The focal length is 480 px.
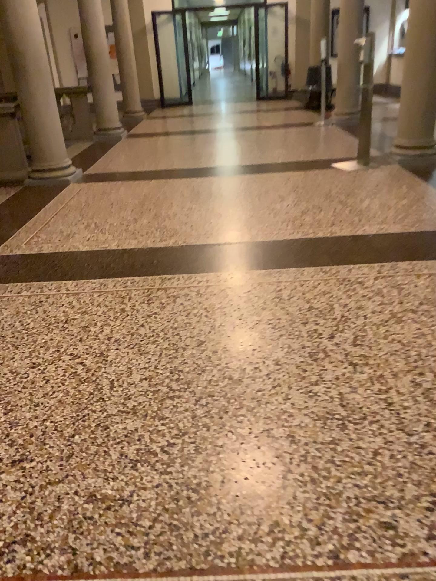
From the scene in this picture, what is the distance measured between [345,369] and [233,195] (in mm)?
2815

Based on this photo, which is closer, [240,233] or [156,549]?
[156,549]

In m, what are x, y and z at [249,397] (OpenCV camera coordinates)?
(0.13, 0.46, 1.95)

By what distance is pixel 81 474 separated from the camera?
1634 mm

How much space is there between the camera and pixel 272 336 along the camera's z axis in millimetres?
2330

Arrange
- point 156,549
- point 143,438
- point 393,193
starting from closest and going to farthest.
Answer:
point 156,549 → point 143,438 → point 393,193

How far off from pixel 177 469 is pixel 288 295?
1.33m

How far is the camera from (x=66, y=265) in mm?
3336

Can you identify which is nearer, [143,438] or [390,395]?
[143,438]

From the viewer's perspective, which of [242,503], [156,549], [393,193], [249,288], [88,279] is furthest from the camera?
[393,193]

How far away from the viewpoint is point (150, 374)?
83.7 inches

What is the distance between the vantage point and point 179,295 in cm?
280

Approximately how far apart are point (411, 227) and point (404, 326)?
57.7 inches

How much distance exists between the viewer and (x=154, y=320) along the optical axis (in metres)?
2.55

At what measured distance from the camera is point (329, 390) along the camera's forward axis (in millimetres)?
1946

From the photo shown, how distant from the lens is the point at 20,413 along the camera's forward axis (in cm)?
195

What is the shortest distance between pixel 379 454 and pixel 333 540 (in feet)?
1.25

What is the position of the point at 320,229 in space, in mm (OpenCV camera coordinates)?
(780, -415, 3645)

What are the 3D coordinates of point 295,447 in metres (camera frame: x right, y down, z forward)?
(0.27, 0.57, 1.69)

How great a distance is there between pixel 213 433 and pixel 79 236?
2.53 meters

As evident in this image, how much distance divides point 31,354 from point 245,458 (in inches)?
48.7

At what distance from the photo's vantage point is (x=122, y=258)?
337 centimetres

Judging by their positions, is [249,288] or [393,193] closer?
[249,288]
